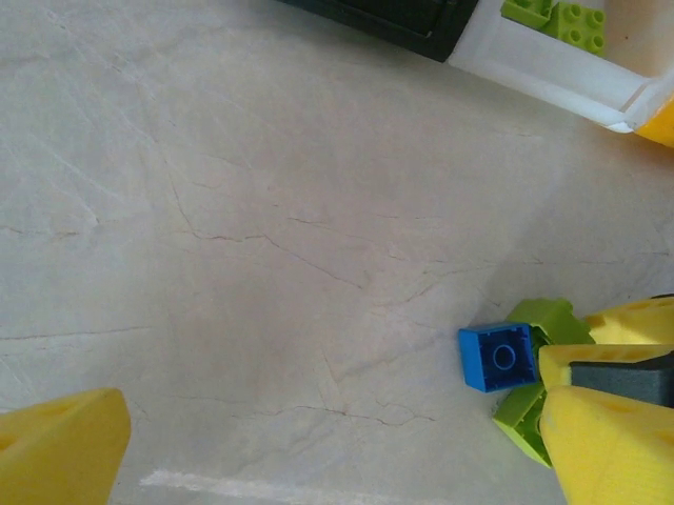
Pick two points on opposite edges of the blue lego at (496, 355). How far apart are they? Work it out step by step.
Real size ≈ 3.4 cm
Edges: (492, 324), (502, 388)
Size in pixels = √((502 - 492)² + (388 - 324)²) = 65 px
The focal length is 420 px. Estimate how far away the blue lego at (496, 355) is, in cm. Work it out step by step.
Depth = focal length × real size / size in pixels = 420 × 3.4 / 65 = 22.0 cm
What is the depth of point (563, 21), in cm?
24.8
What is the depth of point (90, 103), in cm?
20.8
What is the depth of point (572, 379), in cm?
17.4
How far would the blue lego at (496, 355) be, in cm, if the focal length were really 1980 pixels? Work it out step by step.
Depth = focal length × real size / size in pixels = 1980 × 3.4 / 65 = 103.6 cm
